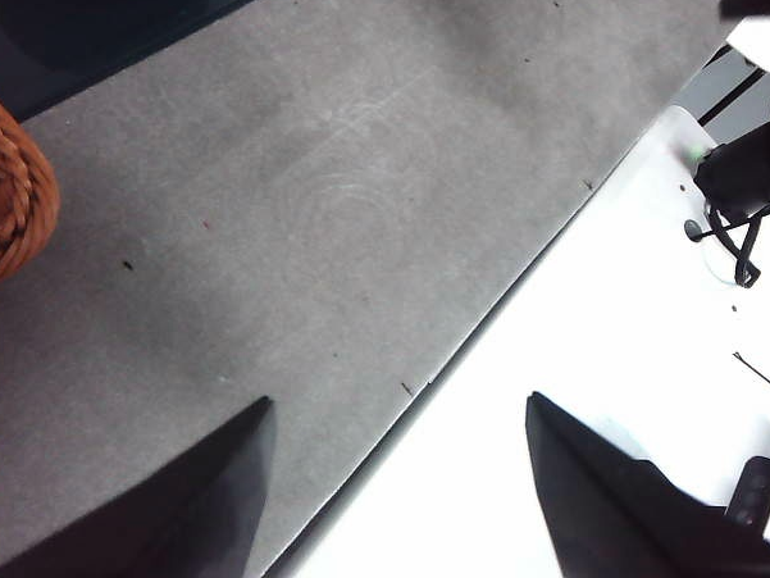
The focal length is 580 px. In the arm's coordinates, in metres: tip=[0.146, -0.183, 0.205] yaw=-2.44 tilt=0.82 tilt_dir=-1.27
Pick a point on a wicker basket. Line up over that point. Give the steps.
Wicker basket: at (22, 196)
Where the gripper would land: (259, 465)
Gap right in the image ≈ -0.105 m
Gap up in the image ≈ 0.089 m
Image right, in the arm's axes = (cos(yaw), sin(yaw)) = (cos(-2.44), sin(-2.44)) = (-0.764, -0.645)
Image up, in the arm's axes = (-sin(yaw), cos(yaw)) = (0.645, -0.764)
Move = gap right × image right + gap up × image up = -0.105 × (-0.764, -0.645) + 0.089 × (0.645, -0.764) = (0.138, 0.000) m
Goal = tip + move = (0.146, -0.183) + (0.138, 0.000) = (0.284, -0.183) m
Distance to move = √(0.138² + 0.000²) = 0.138 m
Lined up before moving (within 0.02 m)? 0.138 ≥ 0.02, so no
